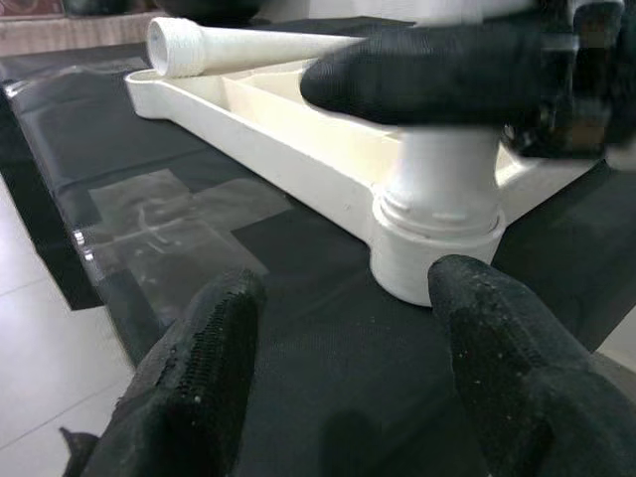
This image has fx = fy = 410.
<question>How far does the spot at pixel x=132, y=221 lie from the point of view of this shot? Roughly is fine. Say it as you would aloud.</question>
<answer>Twenty-three centimetres.</answer>
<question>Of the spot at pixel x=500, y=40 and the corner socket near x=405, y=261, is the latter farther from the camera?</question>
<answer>Yes.</answer>
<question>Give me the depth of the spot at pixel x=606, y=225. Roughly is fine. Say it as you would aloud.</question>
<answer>Twenty-three centimetres.</answer>
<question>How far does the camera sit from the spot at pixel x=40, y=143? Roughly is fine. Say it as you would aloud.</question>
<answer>Thirty-two centimetres.</answer>
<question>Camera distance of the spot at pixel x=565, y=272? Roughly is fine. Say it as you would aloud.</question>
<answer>Twenty centimetres.</answer>
